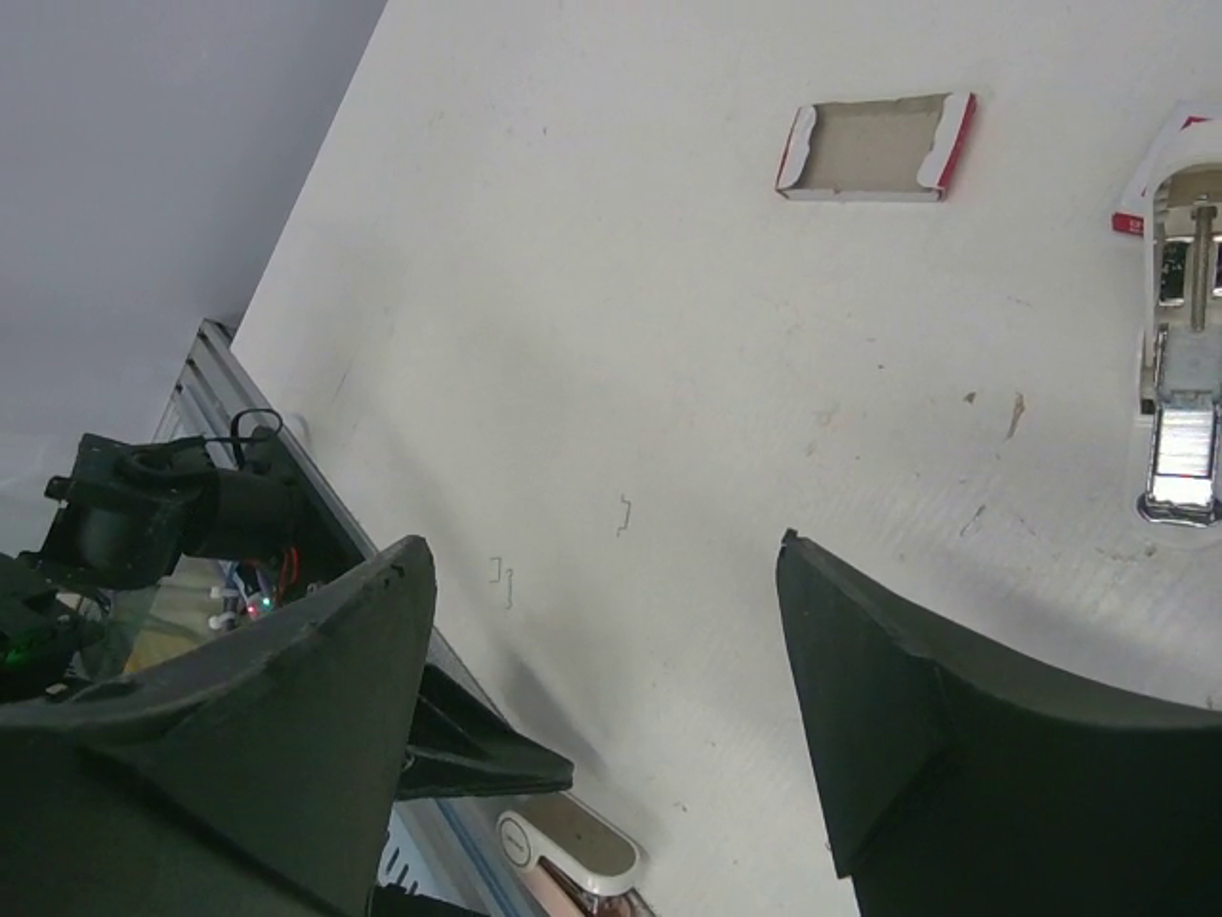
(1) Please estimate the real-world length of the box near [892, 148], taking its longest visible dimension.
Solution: 7.3 centimetres
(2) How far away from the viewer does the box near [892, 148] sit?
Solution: 29.5 centimetres
